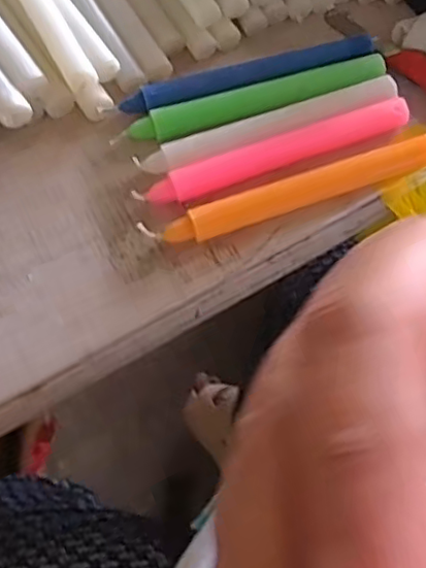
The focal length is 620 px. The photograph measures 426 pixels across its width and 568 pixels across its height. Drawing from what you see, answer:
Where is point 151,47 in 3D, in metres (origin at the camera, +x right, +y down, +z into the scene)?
(-0.050, -0.191, 0.488)

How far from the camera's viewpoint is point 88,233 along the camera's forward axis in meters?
0.437

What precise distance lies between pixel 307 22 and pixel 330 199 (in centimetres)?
18.5

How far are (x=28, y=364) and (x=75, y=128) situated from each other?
0.586 ft

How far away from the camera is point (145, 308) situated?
425 mm

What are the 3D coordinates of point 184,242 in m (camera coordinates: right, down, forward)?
(-0.019, -0.030, 0.427)

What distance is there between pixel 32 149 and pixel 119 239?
0.327ft

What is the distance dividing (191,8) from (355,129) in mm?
168

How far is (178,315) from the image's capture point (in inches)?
16.82

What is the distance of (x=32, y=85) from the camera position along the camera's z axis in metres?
0.446

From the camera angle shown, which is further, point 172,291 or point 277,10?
point 277,10

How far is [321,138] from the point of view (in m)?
0.468

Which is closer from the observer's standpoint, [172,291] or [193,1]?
[172,291]

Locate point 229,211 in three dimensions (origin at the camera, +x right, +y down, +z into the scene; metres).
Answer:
(0.012, -0.052, 0.430)

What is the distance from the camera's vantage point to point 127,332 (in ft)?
1.377

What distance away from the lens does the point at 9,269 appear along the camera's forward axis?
427 millimetres

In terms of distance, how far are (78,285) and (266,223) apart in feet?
0.439

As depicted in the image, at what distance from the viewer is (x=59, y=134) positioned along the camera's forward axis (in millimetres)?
469

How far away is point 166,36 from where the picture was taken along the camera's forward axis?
1.624 feet

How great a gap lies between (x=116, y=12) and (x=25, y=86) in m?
0.114

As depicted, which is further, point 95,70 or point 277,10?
point 277,10
